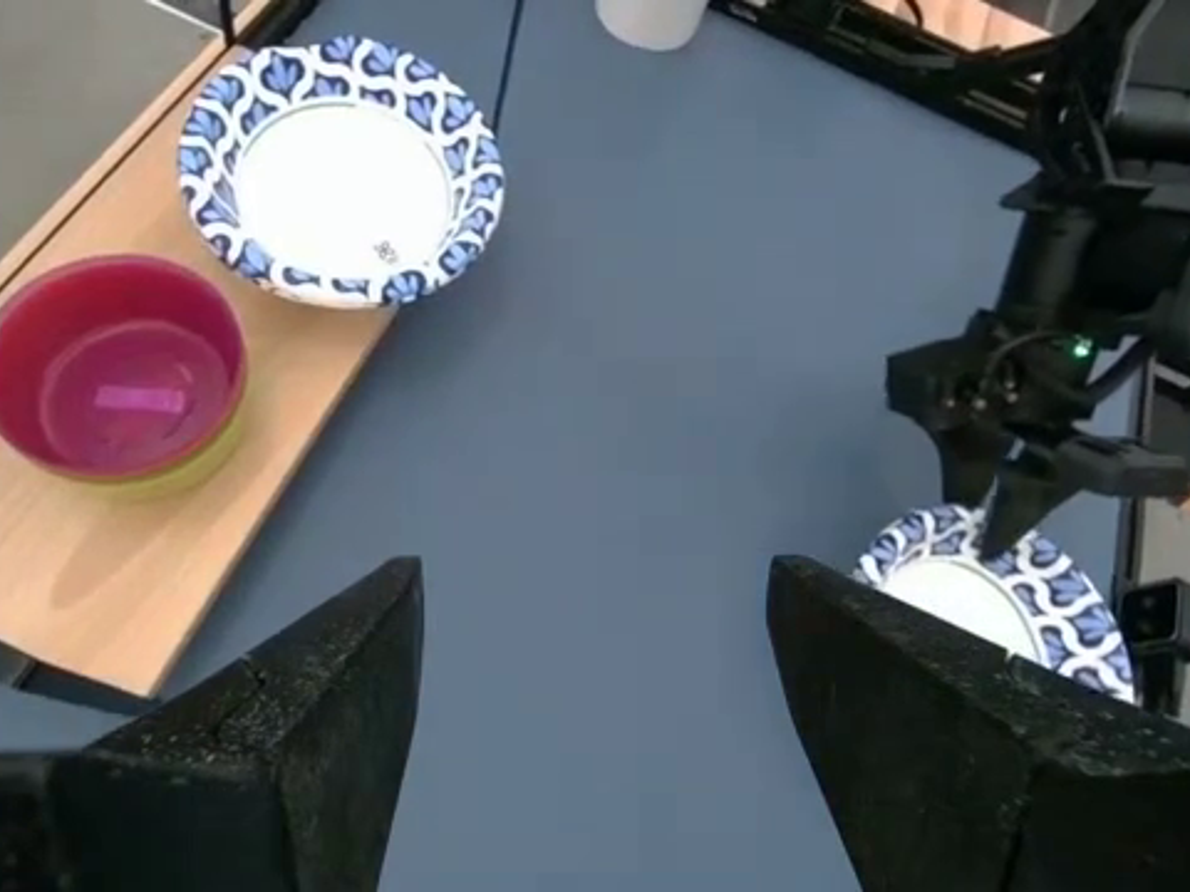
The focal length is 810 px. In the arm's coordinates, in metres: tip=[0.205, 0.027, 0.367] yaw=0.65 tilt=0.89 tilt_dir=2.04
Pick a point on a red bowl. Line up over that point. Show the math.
Red bowl: at (112, 360)
Where the gripper would land: (396, 830)
Gap right in the image ≈ -0.168 m
Gap up in the image ≈ 0.208 m
Image right, in the arm's axes = (cos(yaw), sin(yaw)) = (cos(0.65), sin(0.65)) = (0.796, 0.605)
Image up, in the arm's axes = (-sin(yaw), cos(yaw)) = (-0.605, 0.796)
Move = gap right × image right + gap up × image up = -0.168 × (0.796, 0.605) + 0.208 × (-0.605, 0.796) = (-0.260, 0.064) m
Goal = tip + move = (0.205, 0.027) + (-0.260, 0.064) = (-0.055, 0.091) m
Distance to move = √((-0.260)² + 0.064²) = 0.268 m
Already lined up (within 0.02 m)? 0.268 ≥ 0.02, so no
